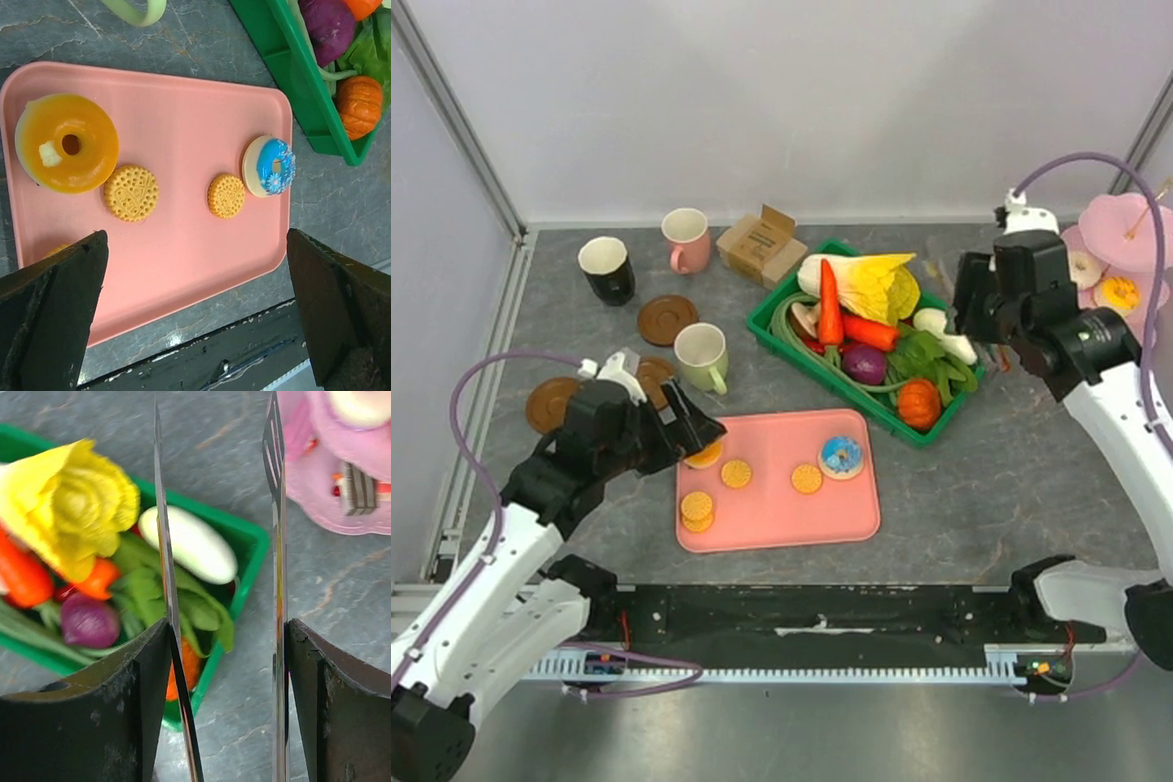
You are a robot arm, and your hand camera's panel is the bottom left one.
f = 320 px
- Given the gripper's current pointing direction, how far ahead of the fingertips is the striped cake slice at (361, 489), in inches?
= 10
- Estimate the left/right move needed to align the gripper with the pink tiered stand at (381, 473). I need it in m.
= right: 0.14
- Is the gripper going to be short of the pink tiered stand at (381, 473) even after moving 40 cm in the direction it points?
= no
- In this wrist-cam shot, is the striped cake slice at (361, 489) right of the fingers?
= yes
